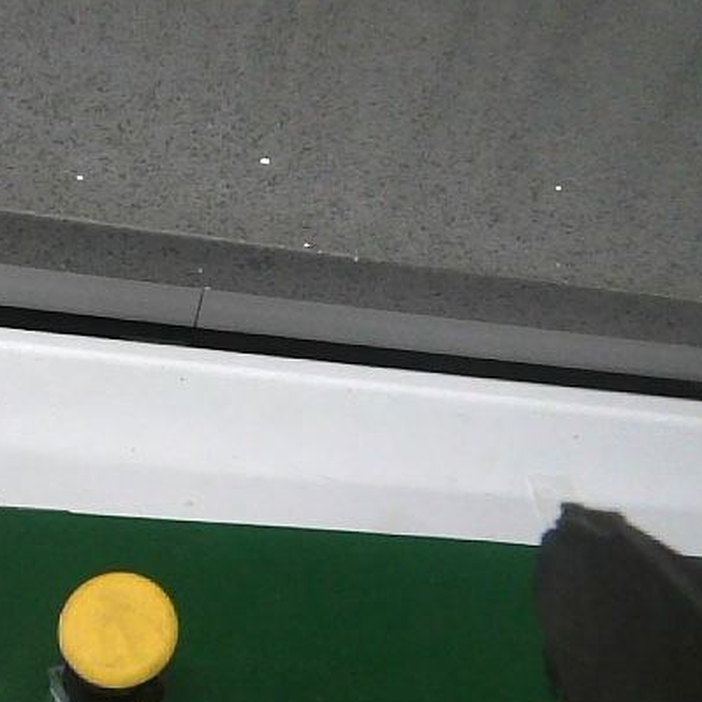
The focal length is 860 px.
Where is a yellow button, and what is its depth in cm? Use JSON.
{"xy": [118, 628], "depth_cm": 26.9}
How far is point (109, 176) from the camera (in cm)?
49.3
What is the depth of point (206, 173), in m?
0.512
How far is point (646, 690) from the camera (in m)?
0.080
